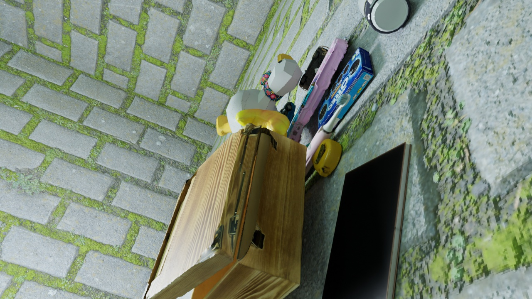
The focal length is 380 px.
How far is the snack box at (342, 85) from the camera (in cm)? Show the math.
Opposite edges: (369, 55), (318, 128)
Real size: about 16.3 cm
Size in pixels = sqrt((369 - 318)^2 + (128 - 55)^2) = 89 px
Distance from the camera = focal length * real size / size in pixels = 380 * 16.3 / 89 = 69.6 cm
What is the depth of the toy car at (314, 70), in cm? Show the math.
Opposite edges: (324, 46), (302, 88)
Real size: about 11.4 cm
Size in pixels = sqrt((324 - 302)^2 + (88 - 46)^2) = 47 px
Distance from the camera = focal length * real size / size in pixels = 380 * 11.4 / 47 = 92.2 cm
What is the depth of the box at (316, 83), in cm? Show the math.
Opposite edges: (343, 39), (290, 138)
Real size: about 24.2 cm
Size in pixels = sqrt((343 - 290)^2 + (138 - 39)^2) = 112 px
Distance from the camera = focal length * real size / size in pixels = 380 * 24.2 / 112 = 82.1 cm
